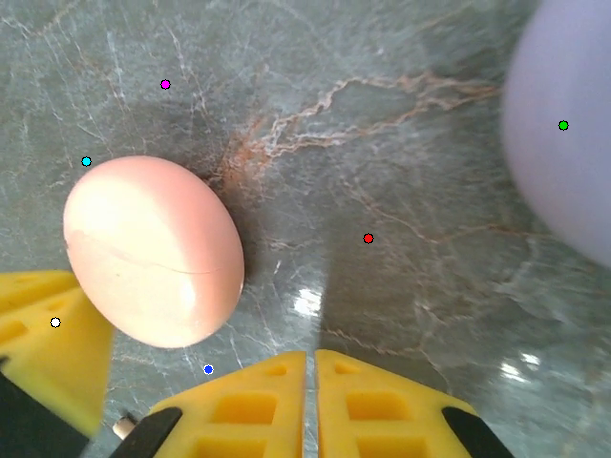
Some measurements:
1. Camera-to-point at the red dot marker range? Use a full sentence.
Relative to the camera, the point at the red dot marker sits at a depth of 8.1 cm.
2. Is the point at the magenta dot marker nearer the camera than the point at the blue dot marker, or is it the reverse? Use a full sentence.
Looking at the point at the magenta dot marker and the point at the blue dot marker, the camera sits closer to the point at the magenta dot marker.
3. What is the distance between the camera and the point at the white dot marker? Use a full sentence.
By my estimate, the point at the white dot marker is 9.7 cm from the camera.
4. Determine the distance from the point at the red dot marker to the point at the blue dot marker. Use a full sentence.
The straight-line distance between the point at the red dot marker and the point at the blue dot marker is 7.4 cm.
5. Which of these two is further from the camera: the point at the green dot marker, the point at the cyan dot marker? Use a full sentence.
Of the pair the point at the green dot marker and the point at the cyan dot marker, the one farther out is the point at the cyan dot marker.
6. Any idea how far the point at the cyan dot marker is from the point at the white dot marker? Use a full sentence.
A straight line from the point at the cyan dot marker to the point at the white dot marker would be 4.6 cm long.
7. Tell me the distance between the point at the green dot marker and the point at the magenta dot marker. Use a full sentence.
The point at the green dot marker and the point at the magenta dot marker are 8.2 cm apart.
